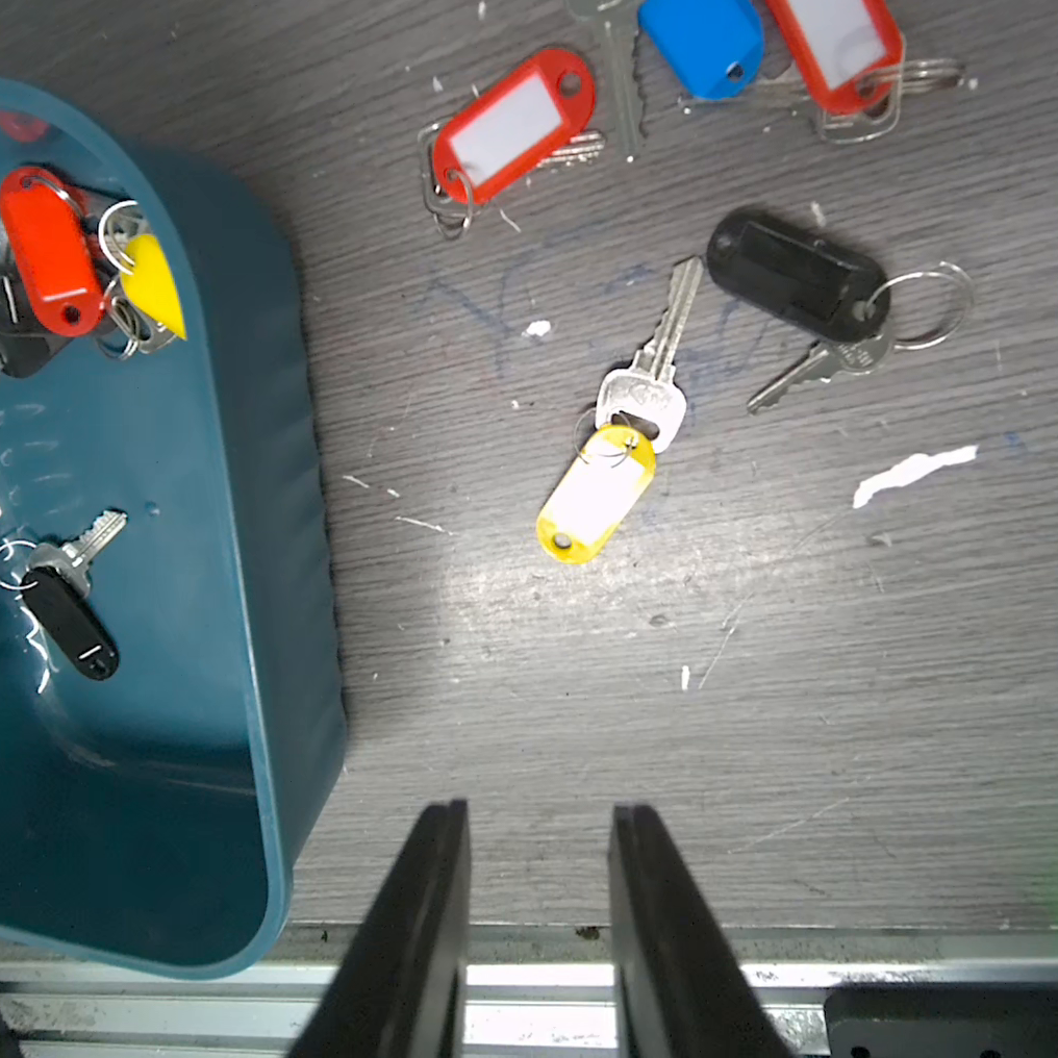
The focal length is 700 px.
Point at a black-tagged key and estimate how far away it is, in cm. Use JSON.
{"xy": [779, 266], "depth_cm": 18.6}
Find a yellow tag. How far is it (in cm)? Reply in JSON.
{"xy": [612, 470], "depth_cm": 21.0}
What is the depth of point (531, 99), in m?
0.188
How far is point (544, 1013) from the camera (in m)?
0.278
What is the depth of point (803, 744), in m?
0.226
